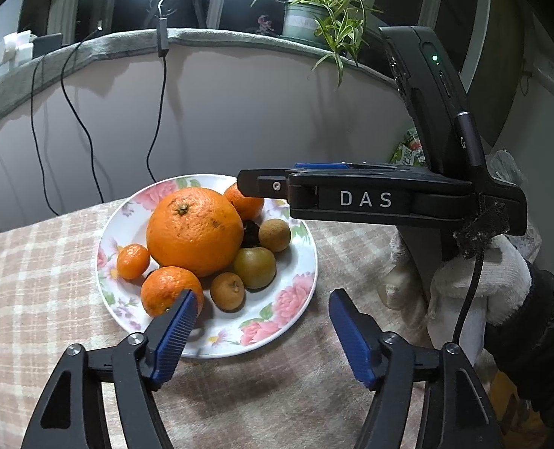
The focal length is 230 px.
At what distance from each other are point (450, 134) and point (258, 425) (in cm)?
19.1

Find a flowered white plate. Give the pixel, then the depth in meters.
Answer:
(290,320), 0.137 meters

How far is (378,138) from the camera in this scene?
63.7 cm

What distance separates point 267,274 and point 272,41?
15.21 inches

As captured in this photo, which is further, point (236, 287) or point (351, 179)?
point (236, 287)

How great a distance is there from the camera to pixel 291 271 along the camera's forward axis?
18.0cm

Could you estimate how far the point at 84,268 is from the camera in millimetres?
152

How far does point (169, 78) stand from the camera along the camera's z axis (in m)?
0.289

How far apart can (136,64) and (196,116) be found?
0.152m

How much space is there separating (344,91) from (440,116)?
480 mm

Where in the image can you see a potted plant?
[305, 20]

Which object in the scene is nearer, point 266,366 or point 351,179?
point 351,179

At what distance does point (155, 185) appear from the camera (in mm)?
201

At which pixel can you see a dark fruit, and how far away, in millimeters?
(251, 234), 194 millimeters

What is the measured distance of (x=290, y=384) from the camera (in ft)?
0.437

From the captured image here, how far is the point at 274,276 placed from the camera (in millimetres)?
184

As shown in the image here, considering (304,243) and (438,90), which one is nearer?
(438,90)

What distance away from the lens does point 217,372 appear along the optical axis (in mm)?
130

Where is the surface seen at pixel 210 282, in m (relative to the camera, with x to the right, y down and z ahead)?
(-0.052, 0.046, 0.173)

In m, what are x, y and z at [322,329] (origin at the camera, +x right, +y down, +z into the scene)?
(0.038, 0.085, 0.171)
